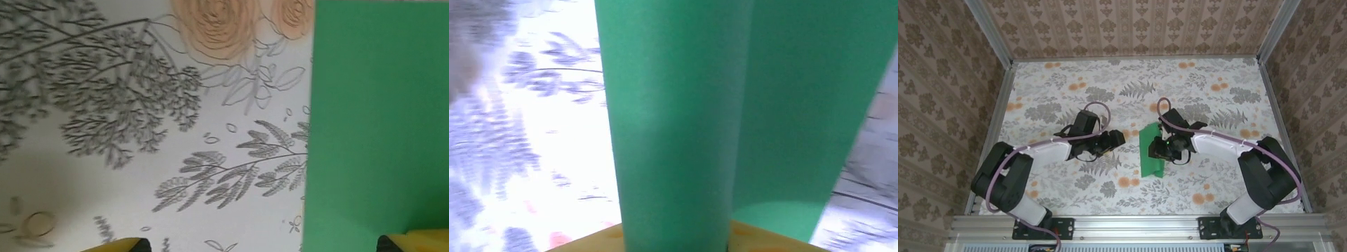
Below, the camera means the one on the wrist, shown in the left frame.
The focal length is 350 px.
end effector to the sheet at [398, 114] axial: 8.2cm
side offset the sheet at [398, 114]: 6.5cm right
